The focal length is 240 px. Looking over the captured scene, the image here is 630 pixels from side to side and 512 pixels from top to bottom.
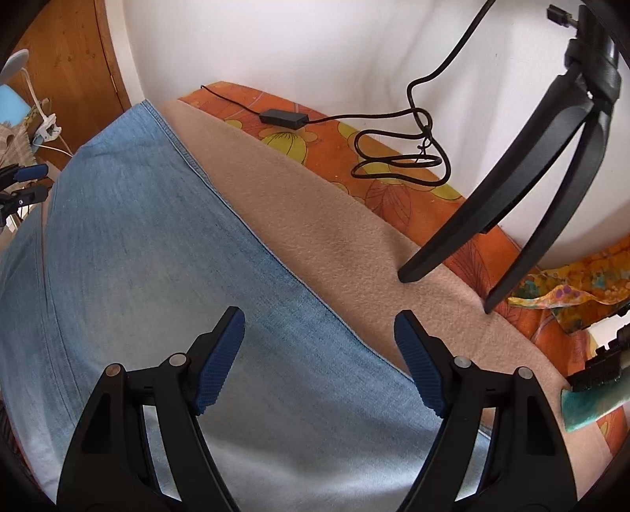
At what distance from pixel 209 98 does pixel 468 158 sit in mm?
382

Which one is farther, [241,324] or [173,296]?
[173,296]

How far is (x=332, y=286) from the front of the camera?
0.154m

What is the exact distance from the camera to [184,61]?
0.423 meters

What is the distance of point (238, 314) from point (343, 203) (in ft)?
0.402

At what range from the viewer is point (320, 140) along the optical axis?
23.9 cm

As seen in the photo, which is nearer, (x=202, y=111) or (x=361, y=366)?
(x=361, y=366)

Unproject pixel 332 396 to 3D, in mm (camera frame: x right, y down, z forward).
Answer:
(9, 83, 118)

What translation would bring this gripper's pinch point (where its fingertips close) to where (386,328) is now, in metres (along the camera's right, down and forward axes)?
(0.042, 0.013, 0.011)

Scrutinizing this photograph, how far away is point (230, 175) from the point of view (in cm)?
20.5

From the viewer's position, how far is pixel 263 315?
14.1 centimetres

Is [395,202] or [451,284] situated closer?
[451,284]

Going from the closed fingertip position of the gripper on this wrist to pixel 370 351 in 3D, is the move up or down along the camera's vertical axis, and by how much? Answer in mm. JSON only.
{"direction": "down", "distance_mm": 23}

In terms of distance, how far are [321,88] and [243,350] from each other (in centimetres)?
28.4

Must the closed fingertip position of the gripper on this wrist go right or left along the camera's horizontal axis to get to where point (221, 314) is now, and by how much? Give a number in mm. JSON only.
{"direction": "left", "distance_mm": 61}

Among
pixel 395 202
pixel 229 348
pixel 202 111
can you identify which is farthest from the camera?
pixel 202 111

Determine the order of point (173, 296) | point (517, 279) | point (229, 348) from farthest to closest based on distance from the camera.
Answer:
1. point (173, 296)
2. point (517, 279)
3. point (229, 348)

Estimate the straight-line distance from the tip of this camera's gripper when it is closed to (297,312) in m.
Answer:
0.016

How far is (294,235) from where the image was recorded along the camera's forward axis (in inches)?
6.80

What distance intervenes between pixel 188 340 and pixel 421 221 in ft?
0.638

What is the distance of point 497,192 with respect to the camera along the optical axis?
86 mm

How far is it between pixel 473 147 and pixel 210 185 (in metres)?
0.237

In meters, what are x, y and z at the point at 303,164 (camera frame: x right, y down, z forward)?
(-0.012, -0.078, 0.218)

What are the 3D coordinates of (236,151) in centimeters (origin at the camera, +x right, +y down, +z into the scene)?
(-8.2, -9.9, 22.6)

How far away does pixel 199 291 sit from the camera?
148mm

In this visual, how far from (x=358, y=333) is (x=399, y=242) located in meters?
0.075

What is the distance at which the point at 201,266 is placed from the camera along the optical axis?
15.7 cm
